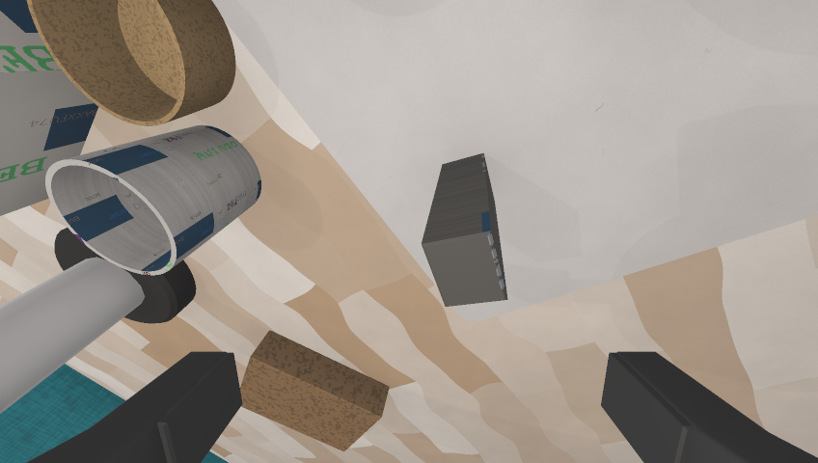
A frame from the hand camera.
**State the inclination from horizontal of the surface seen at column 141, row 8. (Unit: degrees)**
0

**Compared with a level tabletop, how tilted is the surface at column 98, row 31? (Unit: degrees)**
85

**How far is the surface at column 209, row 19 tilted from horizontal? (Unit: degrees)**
85

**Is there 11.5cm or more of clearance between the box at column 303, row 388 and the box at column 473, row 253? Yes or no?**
yes

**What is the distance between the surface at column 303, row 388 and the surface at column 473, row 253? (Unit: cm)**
21.2

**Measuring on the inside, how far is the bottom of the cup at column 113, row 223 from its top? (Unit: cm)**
5.5

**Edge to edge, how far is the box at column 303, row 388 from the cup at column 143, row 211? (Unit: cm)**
11.0

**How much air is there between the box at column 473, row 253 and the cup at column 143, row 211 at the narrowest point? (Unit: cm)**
10.0

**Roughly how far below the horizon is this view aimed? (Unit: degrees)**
56

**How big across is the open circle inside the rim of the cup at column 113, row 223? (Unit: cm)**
4.9

